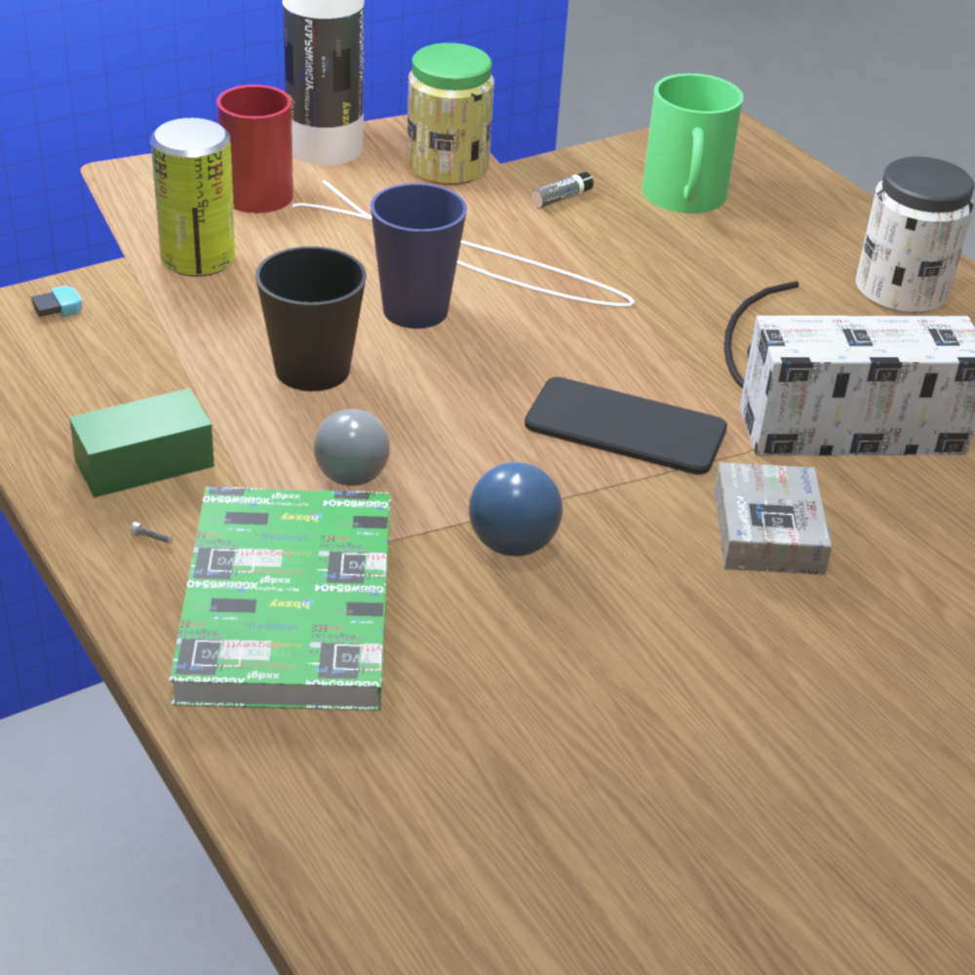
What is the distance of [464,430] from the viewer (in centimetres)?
128.6

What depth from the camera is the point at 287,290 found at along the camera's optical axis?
1.323 m

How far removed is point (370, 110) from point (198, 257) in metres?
0.570

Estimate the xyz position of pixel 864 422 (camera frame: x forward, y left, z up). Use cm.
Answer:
(126.9, -29.0, 5.0)

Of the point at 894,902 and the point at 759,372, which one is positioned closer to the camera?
the point at 894,902

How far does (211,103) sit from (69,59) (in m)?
0.173

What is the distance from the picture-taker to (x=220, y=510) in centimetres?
116.1

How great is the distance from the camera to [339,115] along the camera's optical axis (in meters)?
1.580

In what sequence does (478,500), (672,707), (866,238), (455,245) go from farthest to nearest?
(866,238)
(455,245)
(478,500)
(672,707)

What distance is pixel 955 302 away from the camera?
1.475 metres

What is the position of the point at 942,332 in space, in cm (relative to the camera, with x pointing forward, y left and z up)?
(127.0, -35.0, 11.9)

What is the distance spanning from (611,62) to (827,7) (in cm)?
69.5

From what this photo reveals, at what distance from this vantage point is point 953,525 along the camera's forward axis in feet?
4.032

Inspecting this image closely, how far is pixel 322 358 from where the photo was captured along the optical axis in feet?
4.235

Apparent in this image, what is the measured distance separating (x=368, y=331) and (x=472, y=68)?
1.014 ft

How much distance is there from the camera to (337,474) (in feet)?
3.926

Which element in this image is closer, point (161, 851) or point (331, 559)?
point (331, 559)
